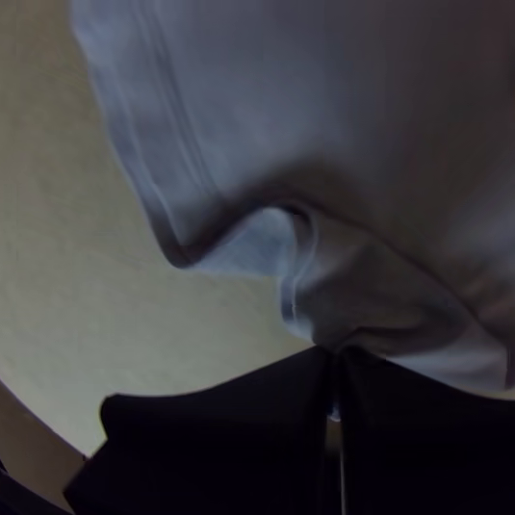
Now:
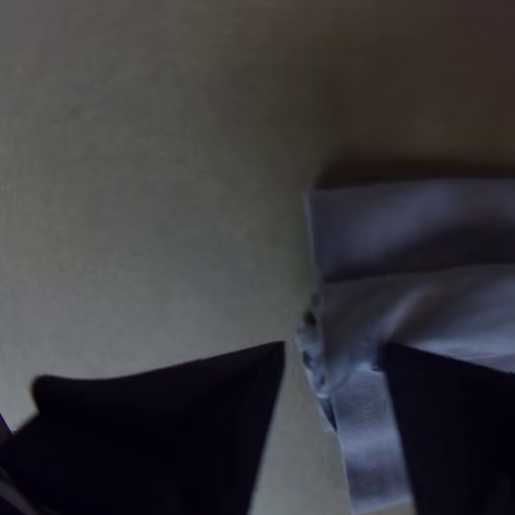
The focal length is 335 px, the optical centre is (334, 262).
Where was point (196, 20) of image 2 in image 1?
out of view
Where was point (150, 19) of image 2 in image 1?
out of view
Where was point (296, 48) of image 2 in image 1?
out of view
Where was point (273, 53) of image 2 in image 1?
out of view
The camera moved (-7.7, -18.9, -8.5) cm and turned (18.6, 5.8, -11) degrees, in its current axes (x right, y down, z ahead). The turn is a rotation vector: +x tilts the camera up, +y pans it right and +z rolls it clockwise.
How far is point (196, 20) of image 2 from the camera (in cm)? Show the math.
Match in image 1: out of view, so can't triangulate
Depth by eye: about 10.3 cm
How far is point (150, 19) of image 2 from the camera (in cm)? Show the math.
Match in image 1: out of view, so can't triangulate
Depth by eye: about 10.0 cm
